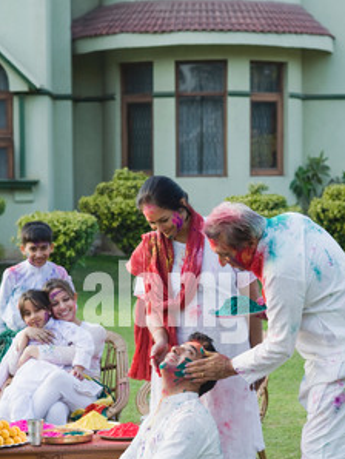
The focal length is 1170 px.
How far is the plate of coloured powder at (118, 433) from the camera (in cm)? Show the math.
Edges: (98, 432), (137, 431)
True span ≈ 21.6 cm
Span in pixels = √((137 - 98)² + (432 - 431)²) = 39 px
Distance from the camera = focal length × true span / span in pixels = 1170 × 21.6 / 39 = 648.0 cm
